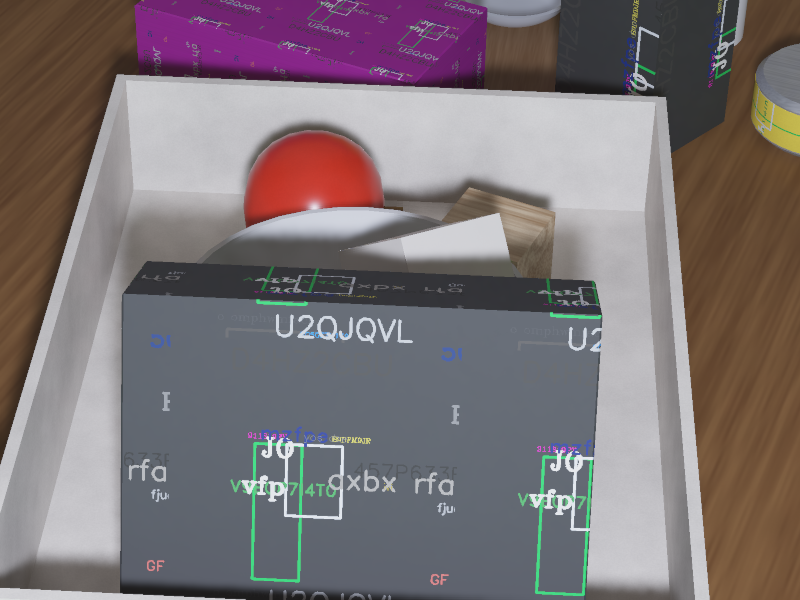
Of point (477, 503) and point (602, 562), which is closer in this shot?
point (477, 503)

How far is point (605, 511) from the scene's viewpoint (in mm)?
1015

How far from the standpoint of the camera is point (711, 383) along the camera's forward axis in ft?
3.597

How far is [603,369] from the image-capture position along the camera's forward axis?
1099 mm

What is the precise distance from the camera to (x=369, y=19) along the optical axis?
125.9cm

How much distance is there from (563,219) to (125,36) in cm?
33.0

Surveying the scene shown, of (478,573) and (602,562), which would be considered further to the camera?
(602,562)

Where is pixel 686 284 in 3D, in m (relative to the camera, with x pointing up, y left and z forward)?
(0.008, -0.154, 1.163)

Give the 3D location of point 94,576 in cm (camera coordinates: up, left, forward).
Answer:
(-12.5, 13.8, 97.5)

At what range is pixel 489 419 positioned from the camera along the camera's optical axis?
88.2 centimetres

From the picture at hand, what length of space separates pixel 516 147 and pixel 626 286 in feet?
0.334

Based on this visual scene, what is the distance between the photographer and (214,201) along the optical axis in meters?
1.212

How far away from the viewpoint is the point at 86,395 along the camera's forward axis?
1.076 metres

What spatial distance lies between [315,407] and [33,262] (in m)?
0.335

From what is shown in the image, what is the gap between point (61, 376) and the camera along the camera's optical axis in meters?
1.027

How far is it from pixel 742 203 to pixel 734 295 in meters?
0.088

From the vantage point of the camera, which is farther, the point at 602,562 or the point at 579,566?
the point at 602,562

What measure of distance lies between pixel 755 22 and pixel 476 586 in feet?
1.984

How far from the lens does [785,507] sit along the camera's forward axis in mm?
1024

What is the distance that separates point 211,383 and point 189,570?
0.082 m

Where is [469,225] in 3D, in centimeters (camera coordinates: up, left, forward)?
(3.5, -3.3, 101.3)
